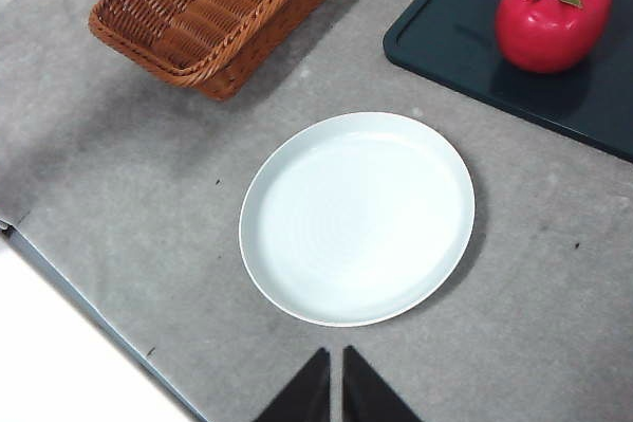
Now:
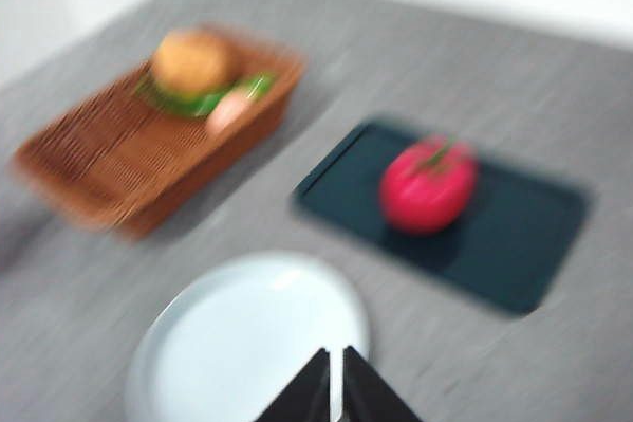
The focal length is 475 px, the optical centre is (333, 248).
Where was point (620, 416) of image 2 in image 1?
out of view
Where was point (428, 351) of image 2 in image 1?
[548, 208]
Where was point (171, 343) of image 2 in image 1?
[270, 202]
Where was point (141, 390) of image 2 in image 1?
[246, 247]
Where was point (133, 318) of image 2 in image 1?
[230, 179]
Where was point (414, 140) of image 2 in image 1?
out of view
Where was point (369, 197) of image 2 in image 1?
[478, 34]
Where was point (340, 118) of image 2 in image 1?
out of view
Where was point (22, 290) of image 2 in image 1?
[122, 154]
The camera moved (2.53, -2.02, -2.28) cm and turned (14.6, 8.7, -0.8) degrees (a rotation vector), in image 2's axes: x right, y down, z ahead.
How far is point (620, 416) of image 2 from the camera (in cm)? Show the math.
Same point in image 1: out of view, so can't triangulate
Estimated depth ≈ 34.4 cm
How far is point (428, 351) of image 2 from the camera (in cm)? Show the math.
Same point in image 1: (548, 208)
Lens distortion: small
Without the rotation = (548, 208) rotated by (-14.6, -8.7, 0.8) degrees = (467, 331)
Shift in x = 467 − 428 = 39 px
Pixels from centre = 467 − 333 = 134 px
Depth = (focal length × move right − pixels from centre × move ahead) ÷ shift = (475 × 2.53 − 134 × (-2.28)) ÷ 39 = (1201.75 − (-305.52)) ÷ 39 = 1507.27 ÷ 39 = 38.6 cm
